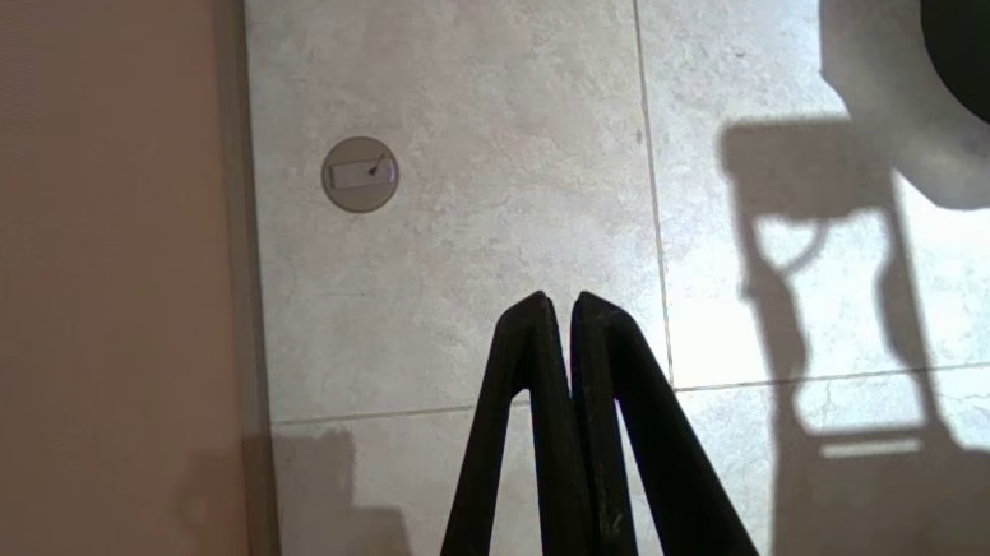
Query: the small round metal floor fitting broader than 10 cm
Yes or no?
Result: No.
